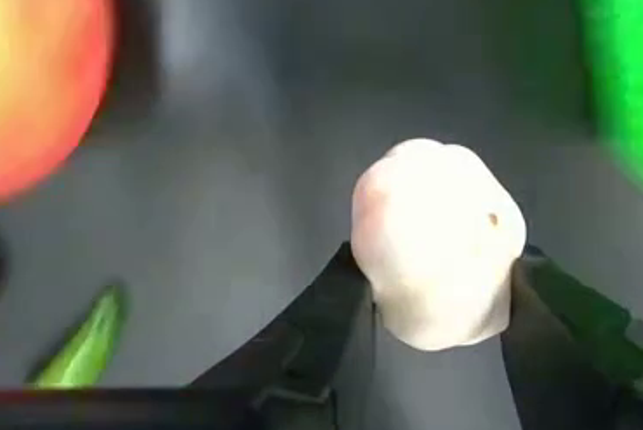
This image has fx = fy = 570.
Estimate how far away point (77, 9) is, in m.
0.122
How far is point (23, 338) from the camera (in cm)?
18.8
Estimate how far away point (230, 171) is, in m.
0.187
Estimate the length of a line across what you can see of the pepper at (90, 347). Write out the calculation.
Physical span ≈ 1.5 cm
Edges: (73, 334), (108, 361)
Apparent span = √((108 − 73)² + (361 − 334)²) = 44 px
